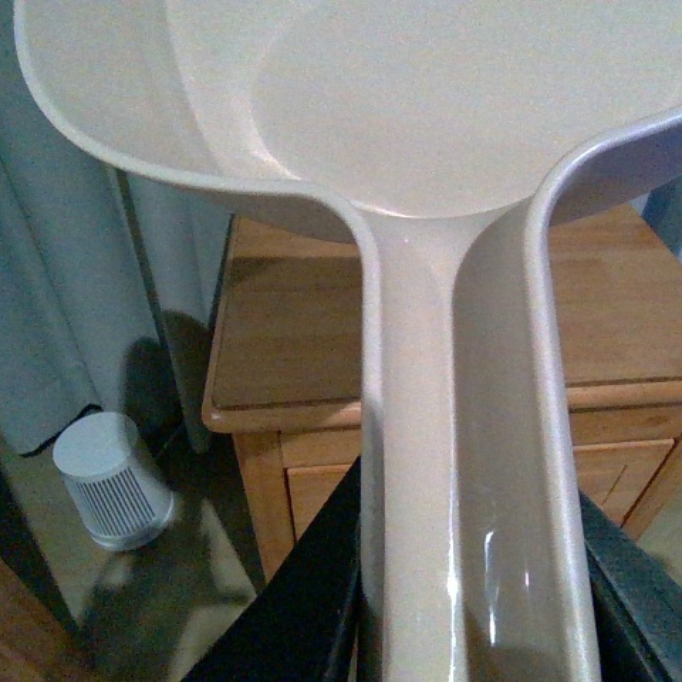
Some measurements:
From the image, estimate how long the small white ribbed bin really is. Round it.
roughly 21 cm
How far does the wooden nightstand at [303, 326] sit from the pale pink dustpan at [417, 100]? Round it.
roughly 35 cm
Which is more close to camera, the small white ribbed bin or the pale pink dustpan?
the pale pink dustpan
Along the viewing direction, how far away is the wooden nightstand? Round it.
roughly 50 cm
